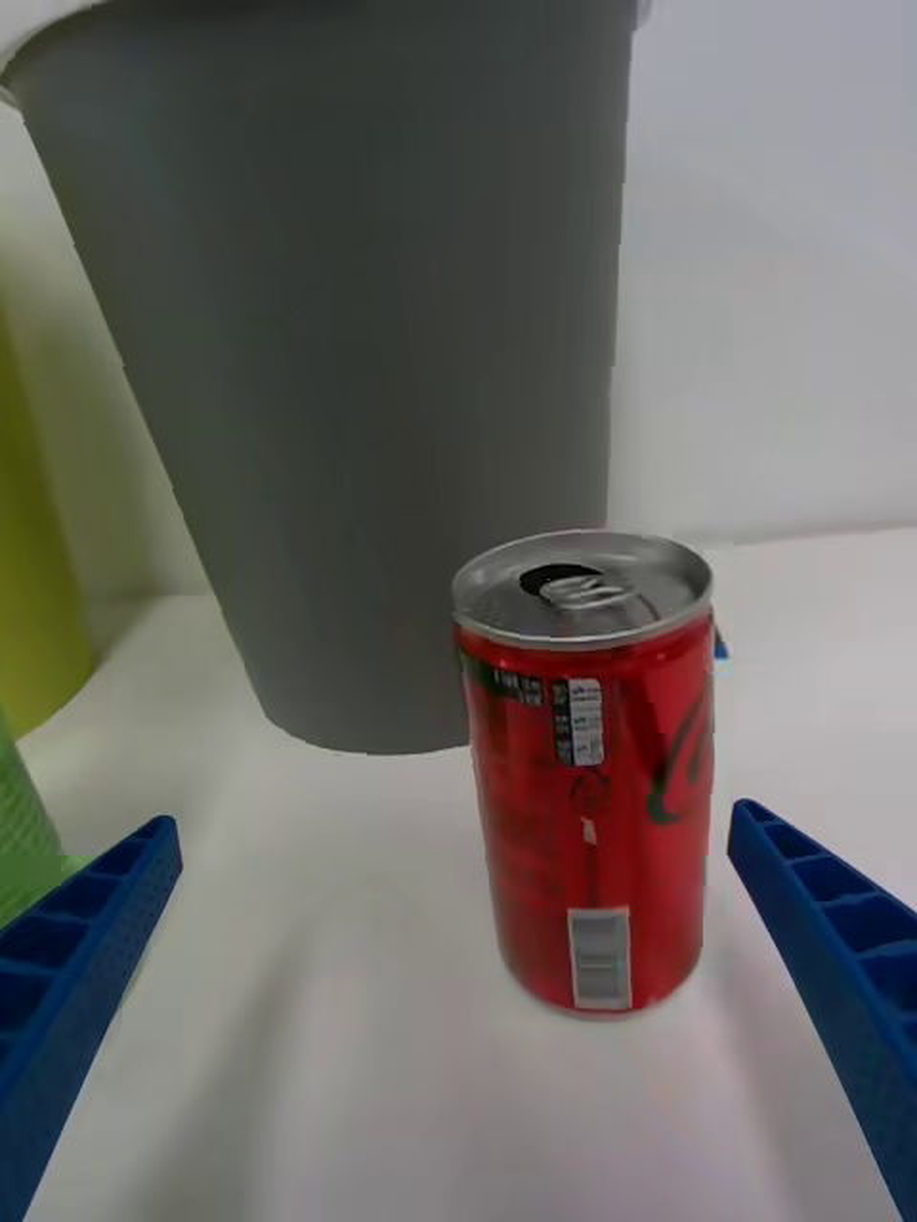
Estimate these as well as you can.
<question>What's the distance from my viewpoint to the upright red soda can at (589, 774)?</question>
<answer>14.2 cm</answer>
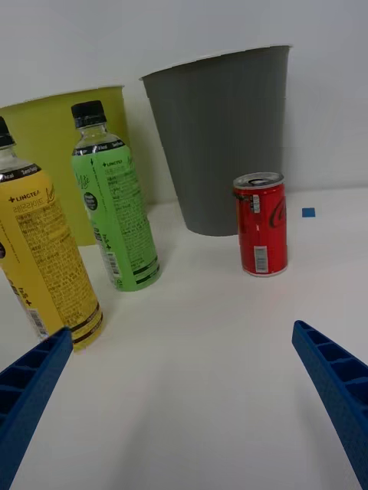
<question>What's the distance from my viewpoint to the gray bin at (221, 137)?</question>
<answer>37.6 cm</answer>
